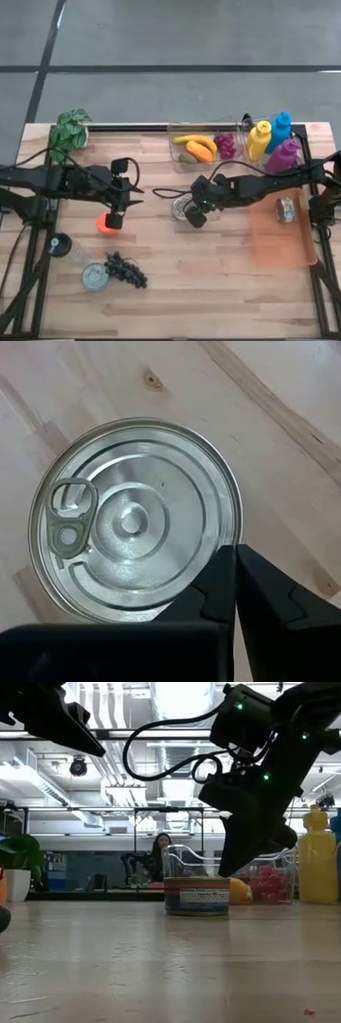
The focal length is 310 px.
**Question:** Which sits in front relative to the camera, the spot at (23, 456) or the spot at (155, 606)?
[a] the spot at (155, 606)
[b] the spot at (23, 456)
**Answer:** [a]

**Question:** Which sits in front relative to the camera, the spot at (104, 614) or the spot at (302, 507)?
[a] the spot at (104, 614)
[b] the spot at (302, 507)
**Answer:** [a]

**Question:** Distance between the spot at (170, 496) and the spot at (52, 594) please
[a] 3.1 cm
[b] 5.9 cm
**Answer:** [b]

